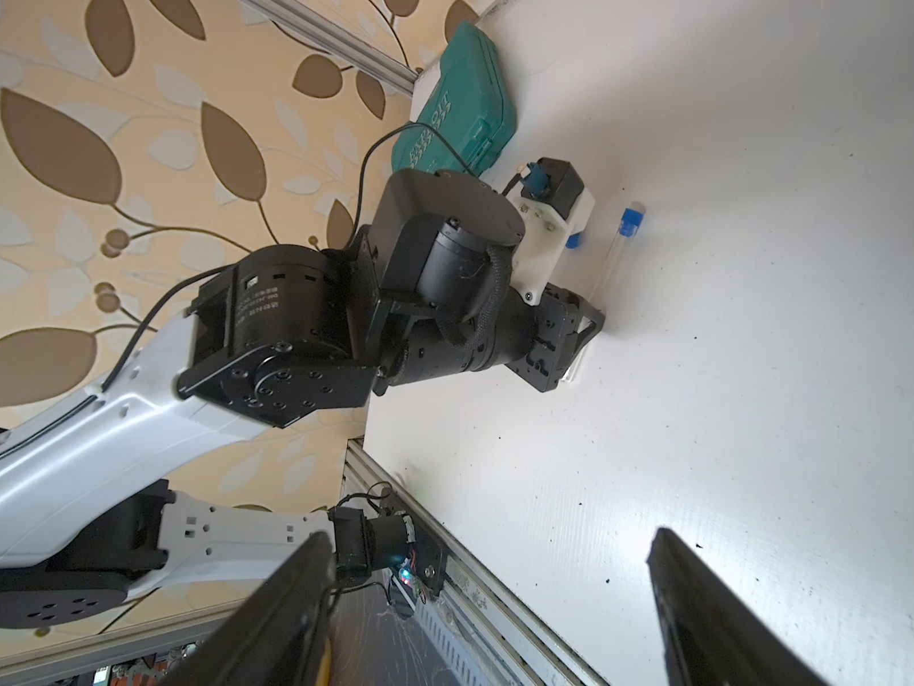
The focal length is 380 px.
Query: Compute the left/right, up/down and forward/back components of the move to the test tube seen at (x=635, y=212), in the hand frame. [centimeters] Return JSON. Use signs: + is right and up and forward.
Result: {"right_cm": 12.9, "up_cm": 2.8, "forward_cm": 28.1}
